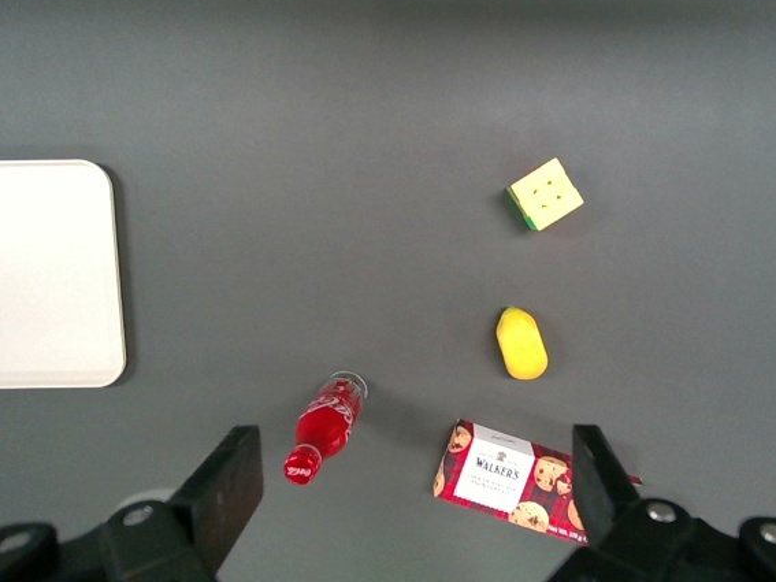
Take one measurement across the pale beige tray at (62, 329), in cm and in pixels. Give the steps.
Real span ≈ 27.1 cm
Opposite edges: (62, 160), (62, 386)
Span in the image = 386 − 160 = 226 px
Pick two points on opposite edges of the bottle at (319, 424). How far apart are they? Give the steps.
Real span ≈ 5.0 cm
Opposite edges: (304, 413), (345, 443)
Span in the image = √((345 − 304)² + (443 − 413)²) = 51 px
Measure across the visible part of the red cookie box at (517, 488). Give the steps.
Real span ≈ 9.5 cm
Opposite edges: (506, 521), (533, 442)
Span in the image = √((533 − 506)² + (521 − 442)²) = 83 px
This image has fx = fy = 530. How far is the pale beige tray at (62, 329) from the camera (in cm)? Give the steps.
Distance = focal length × real span ÷ span in the image = 530 × 27.1 ÷ 226 = 63.6 cm
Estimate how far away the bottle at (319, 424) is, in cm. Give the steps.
Distance = focal length × real span ÷ span in the image = 530 × 5.0 ÷ 51 = 52.0 cm
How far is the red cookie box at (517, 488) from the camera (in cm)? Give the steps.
Distance = focal length × real span ÷ span in the image = 530 × 9.5 ÷ 83 = 60.7 cm
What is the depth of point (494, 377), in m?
0.634
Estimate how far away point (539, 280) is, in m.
0.622
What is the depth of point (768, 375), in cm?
63.5
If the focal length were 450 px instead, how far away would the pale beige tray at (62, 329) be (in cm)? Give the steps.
Distance = focal length × real span ÷ span in the image = 450 × 27.1 ÷ 226 = 54.0 cm
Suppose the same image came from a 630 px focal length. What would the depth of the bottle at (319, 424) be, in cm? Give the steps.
Distance = focal length × real span ÷ span in the image = 630 × 5.0 ÷ 51 = 61.8 cm
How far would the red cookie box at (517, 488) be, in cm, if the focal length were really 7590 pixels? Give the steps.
Distance = focal length × real span ÷ span in the image = 7590 × 9.5 ÷ 83 = 868.7 cm
